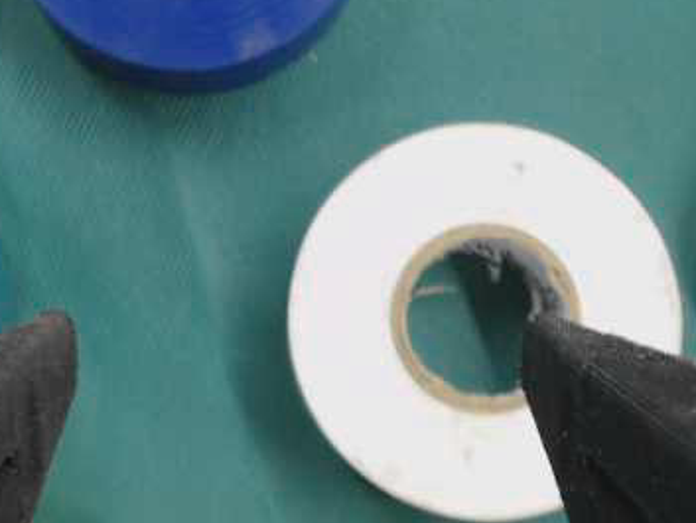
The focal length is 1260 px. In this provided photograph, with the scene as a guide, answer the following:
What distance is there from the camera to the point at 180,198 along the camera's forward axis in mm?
260

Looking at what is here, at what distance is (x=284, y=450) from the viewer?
0.834ft

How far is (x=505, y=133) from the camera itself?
24.8 centimetres

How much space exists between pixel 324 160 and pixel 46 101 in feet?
0.196

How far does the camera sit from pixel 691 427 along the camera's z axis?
11.7 cm

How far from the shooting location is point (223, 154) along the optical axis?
10.34 inches

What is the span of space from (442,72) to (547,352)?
123mm

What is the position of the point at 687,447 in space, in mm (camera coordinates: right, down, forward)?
(31, 17, 115)

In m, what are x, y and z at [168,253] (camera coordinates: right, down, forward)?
(-0.037, -0.002, 0.258)

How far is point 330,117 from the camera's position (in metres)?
0.266

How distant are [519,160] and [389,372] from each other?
1.91 inches

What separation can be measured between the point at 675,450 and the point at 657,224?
0.157 metres

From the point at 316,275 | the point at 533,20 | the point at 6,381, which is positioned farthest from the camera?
the point at 533,20

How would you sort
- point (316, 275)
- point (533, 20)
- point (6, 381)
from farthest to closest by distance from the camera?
point (533, 20) → point (316, 275) → point (6, 381)

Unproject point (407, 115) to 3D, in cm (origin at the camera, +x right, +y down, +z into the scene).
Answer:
(1.2, -3.1, 26.8)

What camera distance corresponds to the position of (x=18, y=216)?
0.257 metres

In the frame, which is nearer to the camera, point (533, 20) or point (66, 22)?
point (66, 22)

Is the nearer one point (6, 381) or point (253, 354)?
point (6, 381)

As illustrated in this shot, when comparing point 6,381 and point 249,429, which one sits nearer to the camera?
point 6,381

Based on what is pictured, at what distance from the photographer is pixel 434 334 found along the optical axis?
10.27 inches

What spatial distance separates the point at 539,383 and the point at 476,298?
0.330 feet

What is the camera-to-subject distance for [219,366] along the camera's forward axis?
25.6 centimetres

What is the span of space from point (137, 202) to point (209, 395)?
43 millimetres
